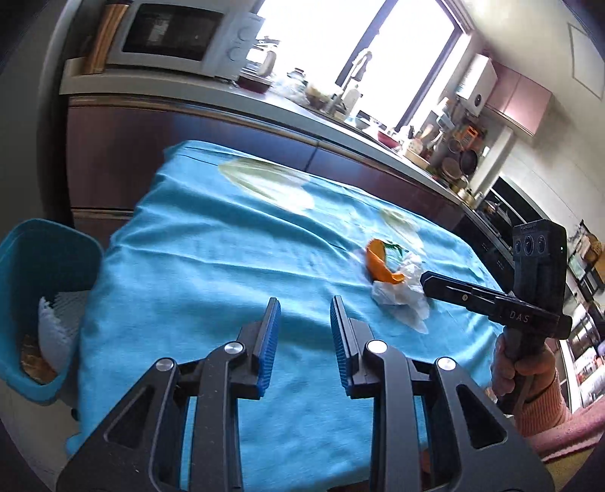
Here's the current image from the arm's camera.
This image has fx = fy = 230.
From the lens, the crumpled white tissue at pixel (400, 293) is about 25.8 cm away.
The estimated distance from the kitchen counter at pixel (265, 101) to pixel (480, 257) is 167.9 cm.
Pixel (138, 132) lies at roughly 39.5 cm from the camera.
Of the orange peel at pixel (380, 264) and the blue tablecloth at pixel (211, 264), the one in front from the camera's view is the blue tablecloth.
